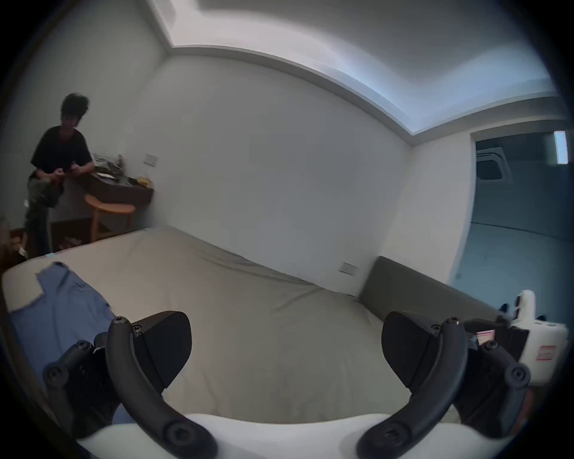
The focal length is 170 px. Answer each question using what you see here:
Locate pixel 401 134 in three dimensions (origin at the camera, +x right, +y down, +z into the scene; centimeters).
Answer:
(124.0, -103.5, 137.1)

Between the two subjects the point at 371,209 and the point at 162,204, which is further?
the point at 371,209

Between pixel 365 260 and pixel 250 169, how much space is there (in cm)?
138.8

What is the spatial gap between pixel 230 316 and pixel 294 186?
3.629ft

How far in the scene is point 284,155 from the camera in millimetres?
1353

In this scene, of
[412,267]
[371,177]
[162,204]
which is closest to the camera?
[412,267]

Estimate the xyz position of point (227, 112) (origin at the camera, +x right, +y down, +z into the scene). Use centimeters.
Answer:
(-53.5, -105.2, 122.3)

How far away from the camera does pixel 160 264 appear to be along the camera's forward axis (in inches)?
25.45

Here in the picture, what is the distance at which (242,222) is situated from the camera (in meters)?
1.390

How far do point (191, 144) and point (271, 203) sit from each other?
91.1 centimetres

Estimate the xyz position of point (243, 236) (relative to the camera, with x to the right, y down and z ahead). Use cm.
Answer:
(-37.3, 5.3, 140.8)

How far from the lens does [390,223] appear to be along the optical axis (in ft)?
5.179

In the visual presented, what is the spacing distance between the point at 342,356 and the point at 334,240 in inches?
39.82

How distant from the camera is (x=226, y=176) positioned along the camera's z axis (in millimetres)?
1315

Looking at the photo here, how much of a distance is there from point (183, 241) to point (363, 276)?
1.626 m

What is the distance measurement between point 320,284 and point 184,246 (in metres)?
1.224

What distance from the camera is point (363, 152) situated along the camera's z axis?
4.720 ft

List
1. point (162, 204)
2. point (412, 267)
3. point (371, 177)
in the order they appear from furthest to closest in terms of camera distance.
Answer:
point (371, 177)
point (162, 204)
point (412, 267)

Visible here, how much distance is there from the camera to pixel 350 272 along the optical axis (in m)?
1.577

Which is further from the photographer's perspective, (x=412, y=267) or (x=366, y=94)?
(x=366, y=94)

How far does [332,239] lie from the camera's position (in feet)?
4.964

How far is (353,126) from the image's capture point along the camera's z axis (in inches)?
54.66

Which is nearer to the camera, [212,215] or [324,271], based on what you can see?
[212,215]
